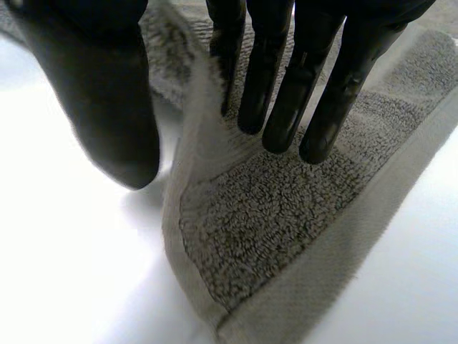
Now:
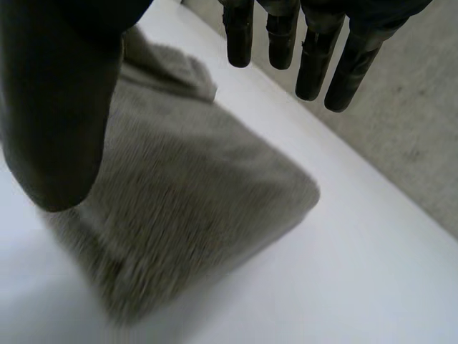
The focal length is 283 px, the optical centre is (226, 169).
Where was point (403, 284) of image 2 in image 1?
out of view
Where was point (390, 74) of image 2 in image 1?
out of view
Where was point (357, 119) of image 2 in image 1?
out of view
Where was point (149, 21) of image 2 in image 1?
out of view
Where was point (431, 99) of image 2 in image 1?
out of view
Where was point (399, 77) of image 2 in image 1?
out of view
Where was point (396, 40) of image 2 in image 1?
out of view
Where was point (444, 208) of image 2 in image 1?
out of view
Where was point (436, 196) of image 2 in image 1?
out of view
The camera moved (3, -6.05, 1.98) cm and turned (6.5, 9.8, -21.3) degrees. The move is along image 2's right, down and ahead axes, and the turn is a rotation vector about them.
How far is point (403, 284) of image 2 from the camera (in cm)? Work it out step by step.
Match in image 1: out of view, so can't triangulate
Depth by eye: about 30.4 cm
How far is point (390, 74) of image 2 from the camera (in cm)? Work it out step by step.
Match in image 1: out of view, so can't triangulate
Depth by eye: about 57.6 cm
